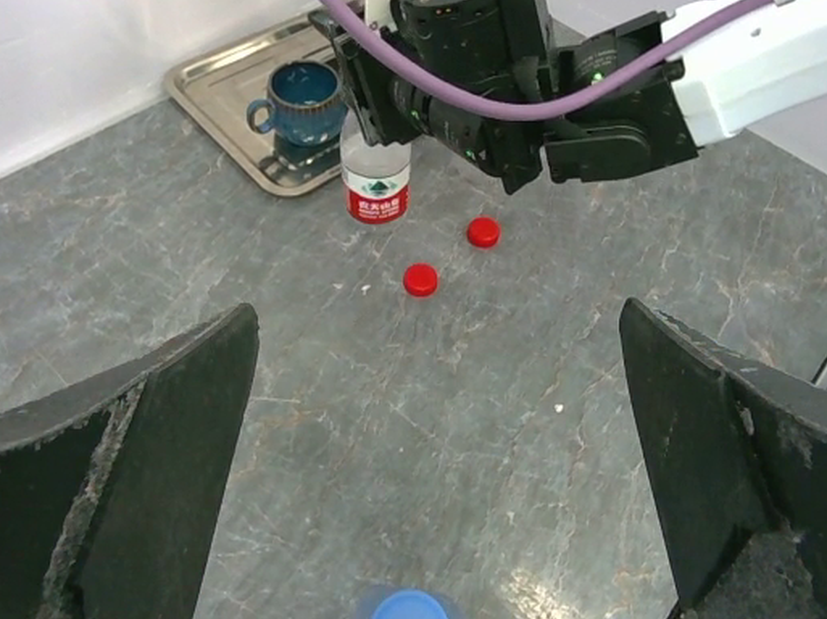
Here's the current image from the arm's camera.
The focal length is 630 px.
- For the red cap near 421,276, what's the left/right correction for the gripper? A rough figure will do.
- The left-right offset of the red cap near 421,276 with respect to the end effector is 0.02 m to the left.
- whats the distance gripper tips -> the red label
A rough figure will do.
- Measured at the fingertips, my distance to the red label is 0.44 m.
